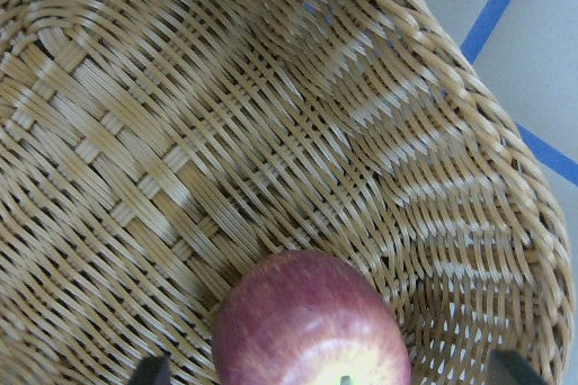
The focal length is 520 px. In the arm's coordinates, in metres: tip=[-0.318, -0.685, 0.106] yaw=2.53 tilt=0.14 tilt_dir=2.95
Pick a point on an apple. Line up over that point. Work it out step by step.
Apple: at (311, 359)
Spot straight below the gripper: (309, 332)
Gap right in the image ~ 0.000 m
Gap up in the image ~ -0.010 m
Image right, in the arm's axes = (cos(yaw), sin(yaw)) = (cos(2.53), sin(2.53)) = (-0.819, 0.574)
Image up, in the arm's axes = (-sin(yaw), cos(yaw)) = (-0.574, -0.819)
Move = gap right * image right + gap up * image up = 0.000 * (-0.819, 0.574) + (-0.010) * (-0.574, -0.819) = (0.006, 0.008) m
Goal = tip + move = (-0.318, -0.685) + (0.006, 0.008) = (-0.312, -0.677) m
Length of the move = sqrt(0.006**2 + 0.008**2) = 0.010 m
Lined up before the move (within 0.02 m)? 0.010 < 0.02, so yes
